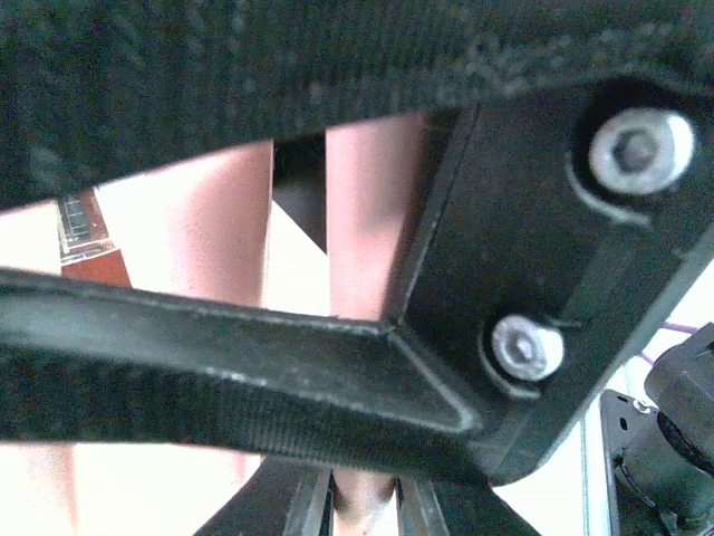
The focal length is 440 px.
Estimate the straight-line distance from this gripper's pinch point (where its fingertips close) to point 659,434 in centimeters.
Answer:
33.8

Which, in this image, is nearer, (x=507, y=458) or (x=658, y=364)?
(x=507, y=458)

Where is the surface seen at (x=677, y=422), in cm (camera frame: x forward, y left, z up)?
(30.1, -22.3, -10.7)

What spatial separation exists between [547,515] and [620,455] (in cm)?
9.8

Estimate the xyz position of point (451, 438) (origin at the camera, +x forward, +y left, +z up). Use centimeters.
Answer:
(5.2, -1.1, -2.0)

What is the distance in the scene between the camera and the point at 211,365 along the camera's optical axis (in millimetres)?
40

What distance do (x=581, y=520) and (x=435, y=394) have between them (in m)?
0.359

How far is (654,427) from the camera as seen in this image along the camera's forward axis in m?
0.335

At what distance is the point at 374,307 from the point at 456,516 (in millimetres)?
28

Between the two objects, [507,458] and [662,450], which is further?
[662,450]

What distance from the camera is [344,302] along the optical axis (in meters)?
0.065

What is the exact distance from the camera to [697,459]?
0.309m

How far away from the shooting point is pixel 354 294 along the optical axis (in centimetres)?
6.4

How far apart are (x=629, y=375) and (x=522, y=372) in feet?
1.688

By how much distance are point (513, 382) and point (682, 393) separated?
32.3 cm

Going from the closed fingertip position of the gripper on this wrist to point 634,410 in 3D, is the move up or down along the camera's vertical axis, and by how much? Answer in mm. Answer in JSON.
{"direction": "down", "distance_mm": 104}

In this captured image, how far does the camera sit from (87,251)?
35.5 centimetres

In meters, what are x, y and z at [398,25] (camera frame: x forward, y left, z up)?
(0.027, -0.003, 0.015)

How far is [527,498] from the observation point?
1.084ft

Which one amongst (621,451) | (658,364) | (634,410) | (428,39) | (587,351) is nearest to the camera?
(428,39)

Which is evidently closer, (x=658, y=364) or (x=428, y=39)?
(x=428, y=39)

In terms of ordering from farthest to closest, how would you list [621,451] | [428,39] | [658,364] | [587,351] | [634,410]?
1. [634,410]
2. [621,451]
3. [658,364]
4. [587,351]
5. [428,39]

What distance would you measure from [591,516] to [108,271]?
435mm

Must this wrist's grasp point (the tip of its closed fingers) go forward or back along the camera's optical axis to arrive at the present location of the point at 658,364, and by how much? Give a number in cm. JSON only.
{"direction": "forward", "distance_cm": 21.4}

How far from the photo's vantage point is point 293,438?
0.157 feet

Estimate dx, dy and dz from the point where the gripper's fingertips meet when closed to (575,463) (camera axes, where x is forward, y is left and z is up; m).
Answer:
(0.272, -0.183, -0.132)

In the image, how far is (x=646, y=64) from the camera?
0.109 ft
